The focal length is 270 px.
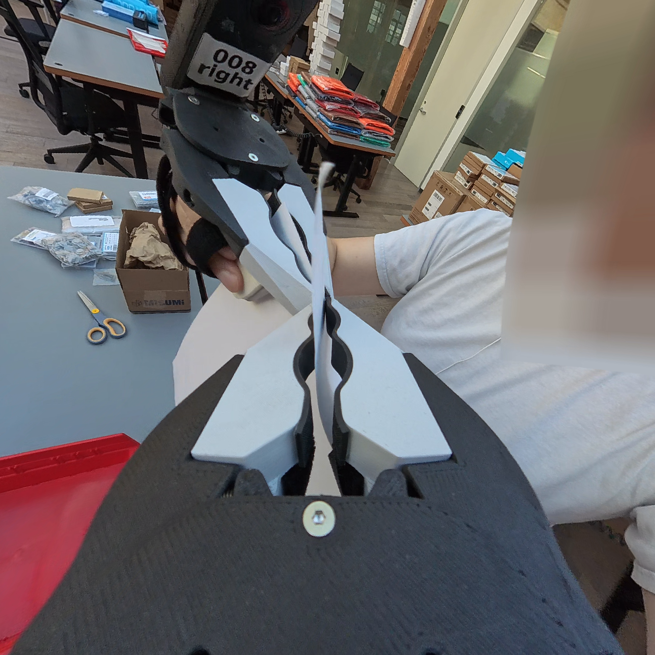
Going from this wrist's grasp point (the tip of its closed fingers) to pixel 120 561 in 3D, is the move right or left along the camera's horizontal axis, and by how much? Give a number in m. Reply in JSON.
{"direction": "left", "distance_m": 0.034}

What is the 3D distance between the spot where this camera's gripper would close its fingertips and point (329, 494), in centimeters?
12.5

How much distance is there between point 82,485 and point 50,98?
2739mm

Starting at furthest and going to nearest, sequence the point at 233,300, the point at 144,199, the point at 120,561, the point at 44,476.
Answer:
the point at 144,199 > the point at 44,476 > the point at 233,300 > the point at 120,561

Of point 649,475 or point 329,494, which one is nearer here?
point 329,494

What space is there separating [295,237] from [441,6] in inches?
161.79

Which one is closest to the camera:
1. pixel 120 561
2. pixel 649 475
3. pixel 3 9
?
pixel 120 561

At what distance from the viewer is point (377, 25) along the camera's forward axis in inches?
193.67

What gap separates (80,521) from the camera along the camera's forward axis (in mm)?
437

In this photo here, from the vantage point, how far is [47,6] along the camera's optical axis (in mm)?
2493

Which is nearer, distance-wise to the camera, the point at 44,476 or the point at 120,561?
the point at 120,561

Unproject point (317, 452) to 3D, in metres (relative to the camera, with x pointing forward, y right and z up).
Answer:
(0.157, -0.006, -0.071)

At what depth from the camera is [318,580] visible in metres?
0.043

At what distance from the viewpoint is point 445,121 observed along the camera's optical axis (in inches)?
162.06

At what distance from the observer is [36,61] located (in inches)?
70.45

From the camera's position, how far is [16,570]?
0.388 metres

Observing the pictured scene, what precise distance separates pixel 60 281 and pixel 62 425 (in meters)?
0.454

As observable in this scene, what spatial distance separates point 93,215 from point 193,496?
4.194ft

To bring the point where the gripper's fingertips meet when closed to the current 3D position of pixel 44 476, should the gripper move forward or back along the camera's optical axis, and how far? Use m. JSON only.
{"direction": "forward", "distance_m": 0.290}

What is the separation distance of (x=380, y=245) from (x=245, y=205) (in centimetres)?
32.5

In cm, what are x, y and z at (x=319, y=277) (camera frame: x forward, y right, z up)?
(13.1, -0.4, 2.4)

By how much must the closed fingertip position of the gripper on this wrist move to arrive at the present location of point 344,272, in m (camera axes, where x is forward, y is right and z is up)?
(0.316, 0.030, 0.080)

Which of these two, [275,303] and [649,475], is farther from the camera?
[649,475]

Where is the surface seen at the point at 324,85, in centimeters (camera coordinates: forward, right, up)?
(248.3, -2.3, 218.7)

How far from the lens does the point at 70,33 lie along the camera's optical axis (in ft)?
6.547

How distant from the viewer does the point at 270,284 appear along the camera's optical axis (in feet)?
0.498

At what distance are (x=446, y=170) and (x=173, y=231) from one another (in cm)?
506.1
